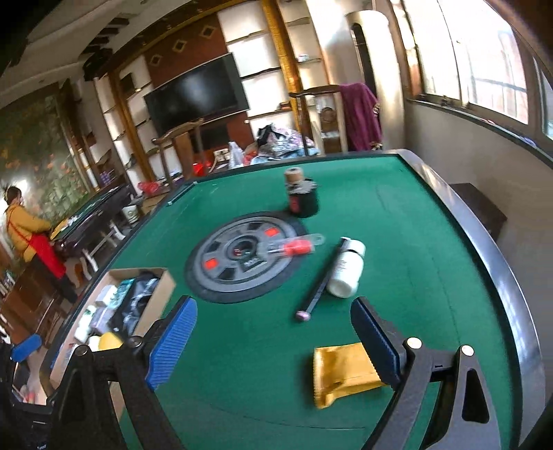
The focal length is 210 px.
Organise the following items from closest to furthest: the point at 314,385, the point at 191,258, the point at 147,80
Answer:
the point at 314,385 < the point at 191,258 < the point at 147,80

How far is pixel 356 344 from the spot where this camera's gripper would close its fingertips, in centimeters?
11.4

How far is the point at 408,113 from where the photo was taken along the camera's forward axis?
1.387 m

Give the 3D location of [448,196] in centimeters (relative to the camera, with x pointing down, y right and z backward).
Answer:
(-9.4, 38.0, -33.7)

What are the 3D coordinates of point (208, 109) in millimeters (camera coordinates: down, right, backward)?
(-1372, -682, -1876)

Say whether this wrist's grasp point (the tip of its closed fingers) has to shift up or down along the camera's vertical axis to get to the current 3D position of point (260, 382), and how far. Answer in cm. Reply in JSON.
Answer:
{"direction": "down", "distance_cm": 11.6}

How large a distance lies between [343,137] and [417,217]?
3.236 ft

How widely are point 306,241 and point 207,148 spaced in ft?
7.728

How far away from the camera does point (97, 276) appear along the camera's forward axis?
0.423 meters

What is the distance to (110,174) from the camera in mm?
2526

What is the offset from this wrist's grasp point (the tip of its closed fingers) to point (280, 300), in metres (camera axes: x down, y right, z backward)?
(0.044, 0.009, -0.143)

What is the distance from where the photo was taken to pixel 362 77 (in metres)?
1.310

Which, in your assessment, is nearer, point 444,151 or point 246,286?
point 246,286

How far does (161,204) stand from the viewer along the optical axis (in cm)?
68.9

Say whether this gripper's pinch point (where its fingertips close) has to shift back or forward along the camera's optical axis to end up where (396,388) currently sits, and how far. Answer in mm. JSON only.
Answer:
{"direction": "back", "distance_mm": 77}

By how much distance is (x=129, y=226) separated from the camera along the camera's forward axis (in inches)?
100.85

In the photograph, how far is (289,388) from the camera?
0.178 metres

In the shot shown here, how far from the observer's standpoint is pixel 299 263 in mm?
316

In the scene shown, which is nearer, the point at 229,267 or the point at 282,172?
the point at 229,267

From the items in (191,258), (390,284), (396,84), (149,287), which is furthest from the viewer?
(396,84)

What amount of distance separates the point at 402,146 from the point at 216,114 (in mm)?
1875

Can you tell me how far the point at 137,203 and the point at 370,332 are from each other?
6.868ft

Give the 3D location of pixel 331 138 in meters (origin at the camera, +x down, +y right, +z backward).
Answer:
(-0.614, 0.354, -1.157)

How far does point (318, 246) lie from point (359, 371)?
21.3cm

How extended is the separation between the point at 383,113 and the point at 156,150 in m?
2.680

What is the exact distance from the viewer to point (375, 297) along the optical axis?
0.236 meters

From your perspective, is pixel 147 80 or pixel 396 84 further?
pixel 147 80
